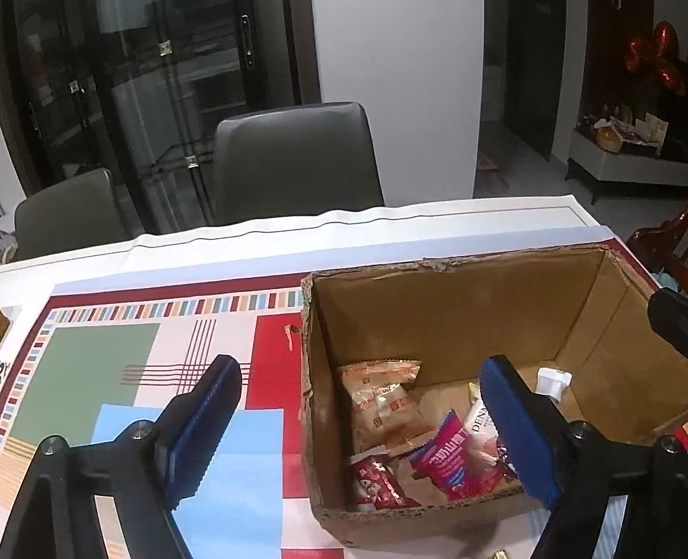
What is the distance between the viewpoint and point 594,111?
69.01 inches

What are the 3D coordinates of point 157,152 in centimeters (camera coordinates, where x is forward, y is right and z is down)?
(132.2, -83.4, -55.2)

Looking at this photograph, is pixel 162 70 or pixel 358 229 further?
pixel 162 70

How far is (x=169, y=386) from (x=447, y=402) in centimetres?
28.8

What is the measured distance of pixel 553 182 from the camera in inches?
81.75

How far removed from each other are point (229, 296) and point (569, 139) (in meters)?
2.58

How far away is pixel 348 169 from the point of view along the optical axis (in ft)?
2.55

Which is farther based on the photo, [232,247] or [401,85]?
[401,85]

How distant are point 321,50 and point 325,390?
3.779 ft

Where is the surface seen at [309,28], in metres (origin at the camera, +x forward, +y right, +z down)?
(0.947, -0.126, -0.835)

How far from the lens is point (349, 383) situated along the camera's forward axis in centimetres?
26.7

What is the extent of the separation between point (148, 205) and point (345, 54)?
3.706 ft

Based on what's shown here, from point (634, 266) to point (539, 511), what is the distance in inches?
15.65

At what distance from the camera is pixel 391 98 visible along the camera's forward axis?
3.691ft

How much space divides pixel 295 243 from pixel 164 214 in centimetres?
133.2

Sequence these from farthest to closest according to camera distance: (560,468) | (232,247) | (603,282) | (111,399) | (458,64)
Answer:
(458,64) > (232,247) > (111,399) > (603,282) > (560,468)

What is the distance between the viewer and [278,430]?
29.8 centimetres

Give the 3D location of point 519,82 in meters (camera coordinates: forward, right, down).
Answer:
(2.536, 1.593, -1.797)

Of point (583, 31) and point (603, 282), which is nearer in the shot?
point (603, 282)

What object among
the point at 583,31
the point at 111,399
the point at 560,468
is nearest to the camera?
the point at 560,468

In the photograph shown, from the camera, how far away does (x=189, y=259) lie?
20.18 inches

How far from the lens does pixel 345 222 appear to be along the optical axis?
54.3 centimetres

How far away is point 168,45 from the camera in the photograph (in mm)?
1009
